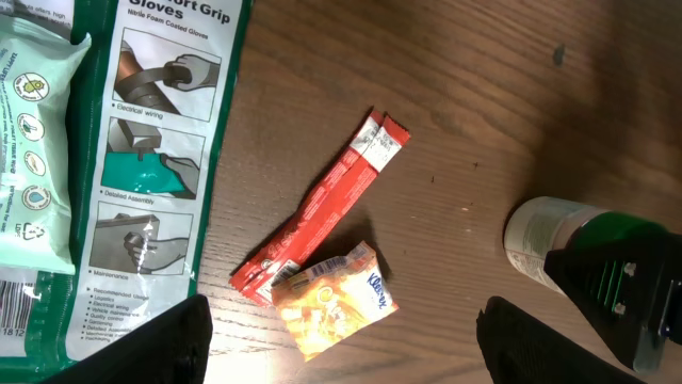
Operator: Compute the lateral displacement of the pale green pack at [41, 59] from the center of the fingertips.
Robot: Roughly 5.4 inches to the left.
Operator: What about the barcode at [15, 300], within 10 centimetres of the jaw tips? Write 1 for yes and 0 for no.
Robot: 0
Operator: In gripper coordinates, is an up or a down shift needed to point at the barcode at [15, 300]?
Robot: Move the gripper down.
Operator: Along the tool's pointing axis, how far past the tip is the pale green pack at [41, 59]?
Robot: Still 3.8 inches.
